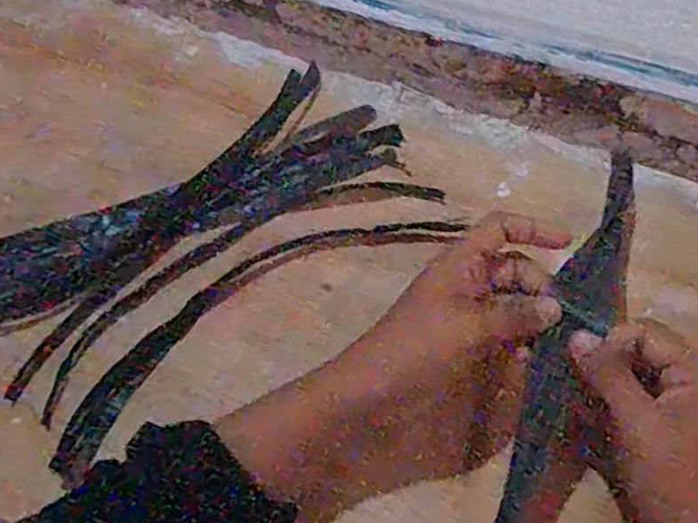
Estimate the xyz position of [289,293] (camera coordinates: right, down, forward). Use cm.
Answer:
(-3.8, 1.8, 44.4)

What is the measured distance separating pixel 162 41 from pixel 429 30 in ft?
0.785

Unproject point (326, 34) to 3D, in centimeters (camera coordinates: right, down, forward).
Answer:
(-1.8, -18.1, 52.7)

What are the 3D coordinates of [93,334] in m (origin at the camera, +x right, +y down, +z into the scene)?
(-0.160, 0.043, 0.443)

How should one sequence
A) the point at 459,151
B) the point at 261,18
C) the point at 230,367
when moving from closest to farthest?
1. the point at 230,367
2. the point at 459,151
3. the point at 261,18

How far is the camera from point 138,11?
1.893 ft

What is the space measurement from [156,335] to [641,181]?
0.331m

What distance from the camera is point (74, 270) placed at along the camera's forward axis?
0.458 meters

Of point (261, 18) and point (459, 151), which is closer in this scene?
point (459, 151)

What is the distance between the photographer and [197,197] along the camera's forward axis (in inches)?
18.58

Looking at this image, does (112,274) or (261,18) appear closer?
(112,274)

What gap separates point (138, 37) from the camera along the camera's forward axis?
22.75 inches

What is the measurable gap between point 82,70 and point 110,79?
0.028m

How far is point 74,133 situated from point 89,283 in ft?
0.513

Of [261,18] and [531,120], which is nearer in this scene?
[531,120]

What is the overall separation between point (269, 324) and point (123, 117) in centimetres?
24.2

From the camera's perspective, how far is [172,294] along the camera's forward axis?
0.448m

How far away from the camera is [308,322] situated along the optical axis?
435 millimetres

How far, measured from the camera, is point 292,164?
19.03 inches

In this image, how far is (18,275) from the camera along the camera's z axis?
1.492 ft

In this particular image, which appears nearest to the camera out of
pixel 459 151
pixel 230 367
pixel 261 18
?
pixel 230 367

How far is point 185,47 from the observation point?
562 millimetres

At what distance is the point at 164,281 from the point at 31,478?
14.0cm
